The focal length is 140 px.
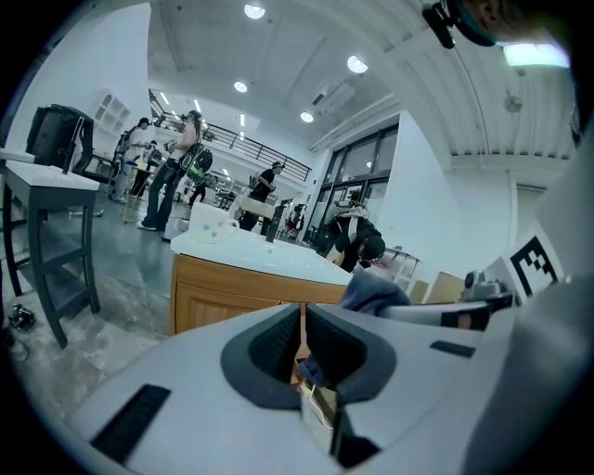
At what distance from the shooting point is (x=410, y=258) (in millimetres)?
1673

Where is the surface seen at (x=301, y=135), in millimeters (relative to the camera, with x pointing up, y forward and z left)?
(4718, 5716, -91)

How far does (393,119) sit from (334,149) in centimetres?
292.0

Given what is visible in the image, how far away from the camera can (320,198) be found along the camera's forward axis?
567.2 centimetres

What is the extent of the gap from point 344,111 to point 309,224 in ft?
14.606

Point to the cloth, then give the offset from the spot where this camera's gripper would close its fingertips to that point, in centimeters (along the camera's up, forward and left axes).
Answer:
[371, 292], offset (0.2, 0.6, -5.9)

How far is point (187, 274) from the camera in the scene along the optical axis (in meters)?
0.270

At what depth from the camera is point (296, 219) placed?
5462 millimetres

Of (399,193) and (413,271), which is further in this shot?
(399,193)

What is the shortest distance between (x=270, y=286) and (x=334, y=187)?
5.234m

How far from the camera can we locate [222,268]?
0.301 m

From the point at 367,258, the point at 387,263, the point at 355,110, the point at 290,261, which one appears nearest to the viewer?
the point at 290,261

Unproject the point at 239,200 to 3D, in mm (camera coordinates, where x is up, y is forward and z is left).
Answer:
(495, 1802, 809)

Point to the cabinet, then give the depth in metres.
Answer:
[224, 288], 0.311 metres

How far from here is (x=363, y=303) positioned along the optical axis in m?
0.117

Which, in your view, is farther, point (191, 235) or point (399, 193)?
point (399, 193)

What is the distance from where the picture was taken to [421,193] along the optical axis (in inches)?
80.16

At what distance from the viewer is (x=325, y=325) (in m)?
0.080
